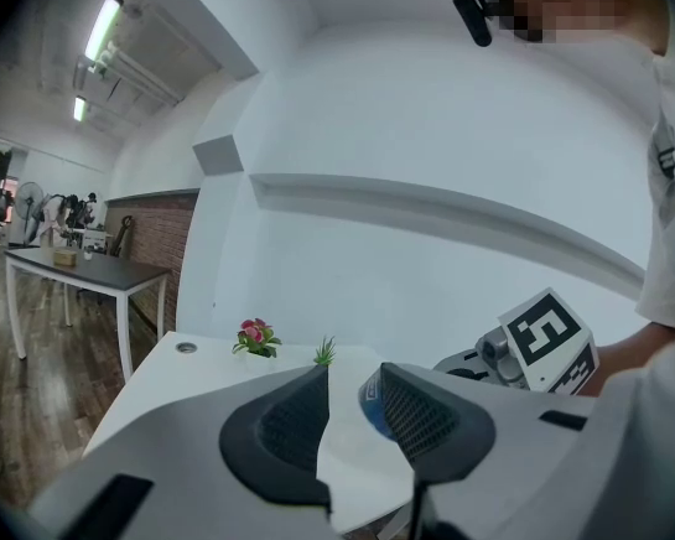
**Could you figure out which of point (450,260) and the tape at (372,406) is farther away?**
Point (450,260).

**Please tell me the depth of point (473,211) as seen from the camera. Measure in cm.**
70.2 cm.

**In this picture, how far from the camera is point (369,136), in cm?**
74.4 cm.

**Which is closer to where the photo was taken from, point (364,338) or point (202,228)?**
Point (364,338).

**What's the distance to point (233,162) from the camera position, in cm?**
90.6 cm.

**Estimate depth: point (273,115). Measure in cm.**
93.1 cm.

